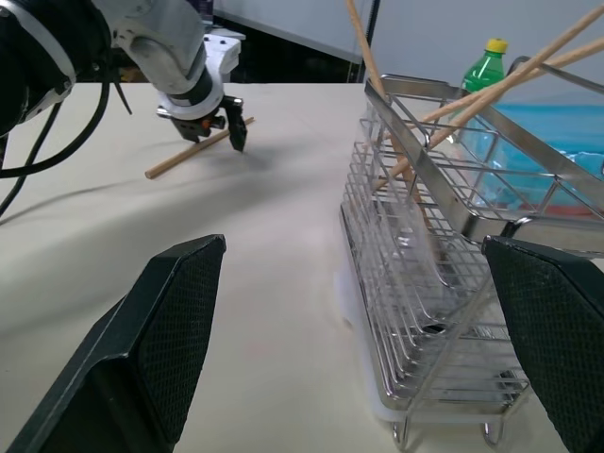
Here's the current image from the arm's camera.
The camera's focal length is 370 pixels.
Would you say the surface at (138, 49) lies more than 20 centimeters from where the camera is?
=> Yes.
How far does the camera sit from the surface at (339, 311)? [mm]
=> ~277 millimeters.
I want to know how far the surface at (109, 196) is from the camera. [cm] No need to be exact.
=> ~37 centimeters.
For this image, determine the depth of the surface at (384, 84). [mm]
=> ~290 millimeters.
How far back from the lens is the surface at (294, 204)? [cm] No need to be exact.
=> ~40 centimeters.
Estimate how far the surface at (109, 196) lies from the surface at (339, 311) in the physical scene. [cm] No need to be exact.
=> ~25 centimeters.
